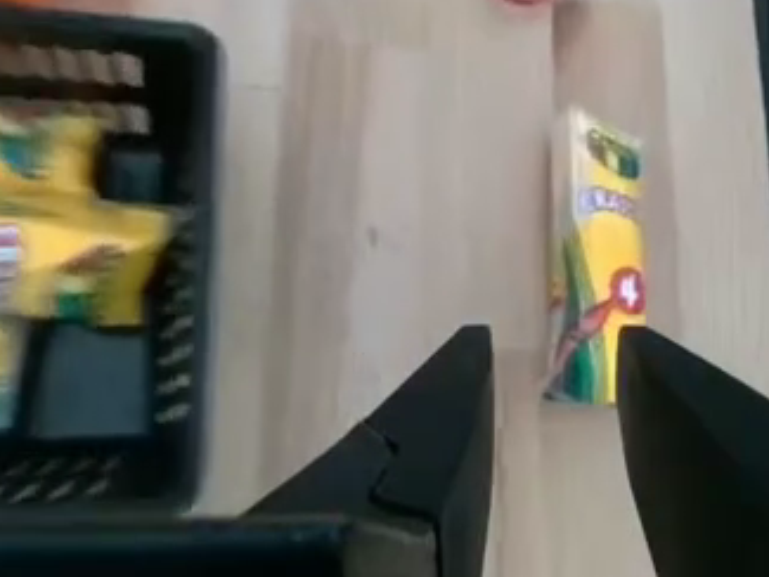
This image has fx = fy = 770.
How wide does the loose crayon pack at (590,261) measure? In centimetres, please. 2.9 centimetres
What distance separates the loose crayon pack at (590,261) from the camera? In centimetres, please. 23.2 centimetres
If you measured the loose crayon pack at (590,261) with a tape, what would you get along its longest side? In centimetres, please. 9.0 centimetres
